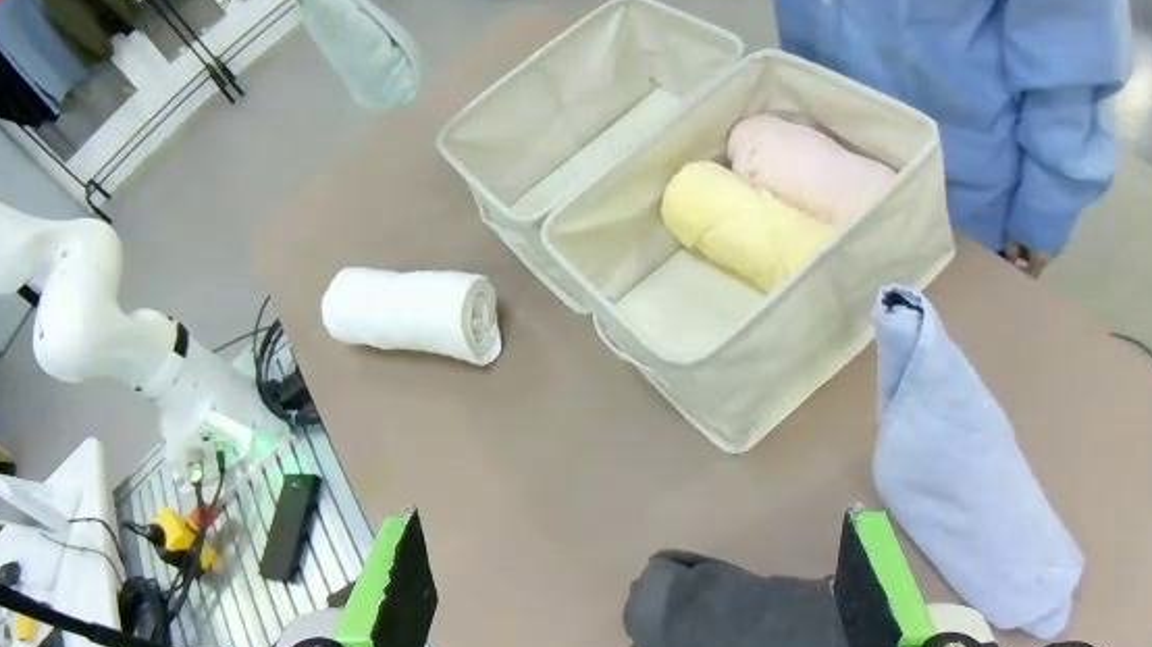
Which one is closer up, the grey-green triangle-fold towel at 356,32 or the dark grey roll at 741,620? Going with the dark grey roll.
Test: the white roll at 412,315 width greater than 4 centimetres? Yes.
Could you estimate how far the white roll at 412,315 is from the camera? Around 73.8 centimetres.
